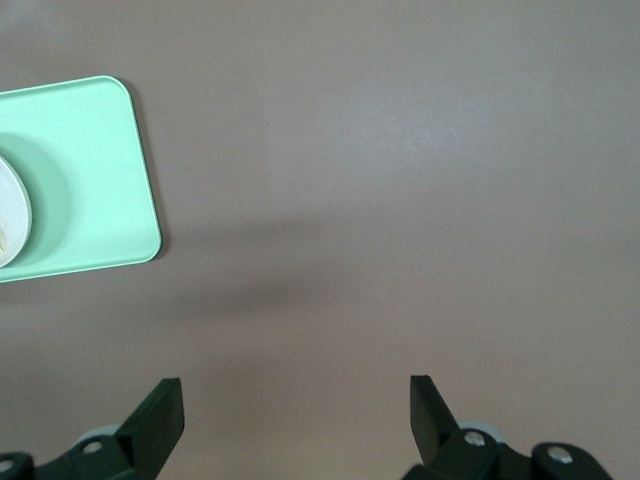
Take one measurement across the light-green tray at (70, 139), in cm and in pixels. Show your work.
Real size ≈ 26.9 cm
Opposite edges: (55, 84), (82, 270)
Size in the image = √((82 - 55)² + (270 - 84)²) = 188 px
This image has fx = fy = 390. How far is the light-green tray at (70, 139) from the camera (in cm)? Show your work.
Depth = focal length · real size / size in the image = 390 · 26.9 / 188 = 55.8 cm
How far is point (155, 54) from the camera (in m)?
0.530
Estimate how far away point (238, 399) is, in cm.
61.7
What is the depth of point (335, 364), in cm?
59.9
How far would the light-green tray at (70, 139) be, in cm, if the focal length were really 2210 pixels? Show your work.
Depth = focal length · real size / size in the image = 2210 · 26.9 / 188 = 316.2 cm
